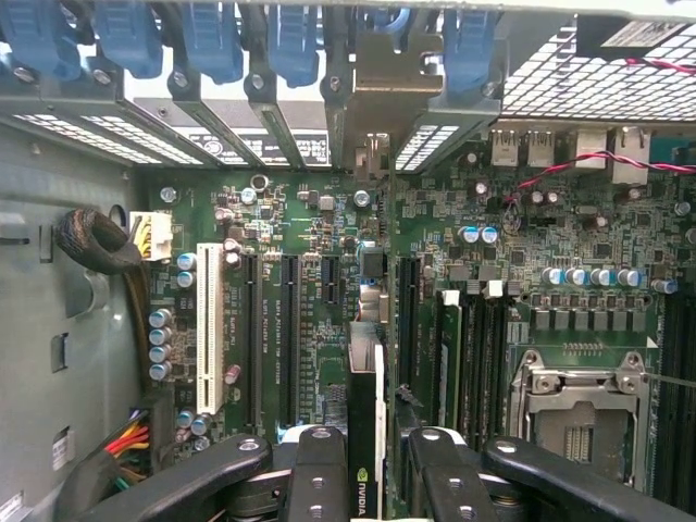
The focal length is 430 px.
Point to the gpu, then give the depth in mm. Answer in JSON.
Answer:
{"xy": [365, 402], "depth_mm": 124}

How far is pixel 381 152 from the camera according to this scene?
0.157 metres

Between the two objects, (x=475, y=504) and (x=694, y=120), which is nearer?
(x=475, y=504)

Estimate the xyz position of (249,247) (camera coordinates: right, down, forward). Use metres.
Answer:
(-0.051, -0.010, 0.224)

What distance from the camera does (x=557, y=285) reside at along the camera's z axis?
0.227 metres

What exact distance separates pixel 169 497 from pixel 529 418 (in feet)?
0.660

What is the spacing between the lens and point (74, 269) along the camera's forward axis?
0.174 meters

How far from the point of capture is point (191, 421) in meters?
0.223

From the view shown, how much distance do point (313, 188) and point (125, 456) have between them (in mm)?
155

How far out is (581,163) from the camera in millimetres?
195

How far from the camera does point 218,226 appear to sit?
22.3 cm

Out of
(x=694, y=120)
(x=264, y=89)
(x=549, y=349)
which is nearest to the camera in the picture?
(x=264, y=89)

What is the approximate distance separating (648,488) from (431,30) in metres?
0.266

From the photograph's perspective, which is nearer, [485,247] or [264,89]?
[264,89]

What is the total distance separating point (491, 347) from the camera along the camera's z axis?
226 mm

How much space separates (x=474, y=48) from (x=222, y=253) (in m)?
0.158

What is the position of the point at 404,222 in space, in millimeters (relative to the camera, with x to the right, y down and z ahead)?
(30, -23, 225)

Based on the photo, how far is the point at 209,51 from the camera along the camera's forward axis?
3.96 inches

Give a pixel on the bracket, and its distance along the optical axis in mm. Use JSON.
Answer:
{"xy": [384, 98], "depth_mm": 112}
